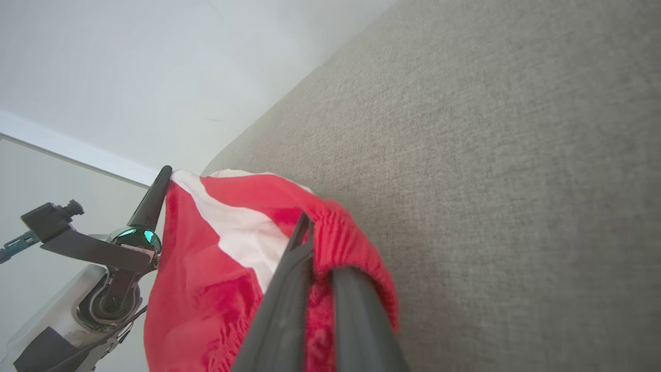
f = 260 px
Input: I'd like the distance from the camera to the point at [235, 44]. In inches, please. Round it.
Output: approx. 18 in
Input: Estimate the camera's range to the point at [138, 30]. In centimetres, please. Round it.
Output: approx. 44 cm
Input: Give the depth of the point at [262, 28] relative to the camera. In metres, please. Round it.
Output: approx. 0.44 m
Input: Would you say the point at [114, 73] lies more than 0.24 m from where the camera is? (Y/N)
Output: Y
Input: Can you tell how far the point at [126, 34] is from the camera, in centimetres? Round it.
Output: approx. 45 cm
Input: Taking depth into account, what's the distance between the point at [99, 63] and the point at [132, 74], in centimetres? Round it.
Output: approx. 6 cm
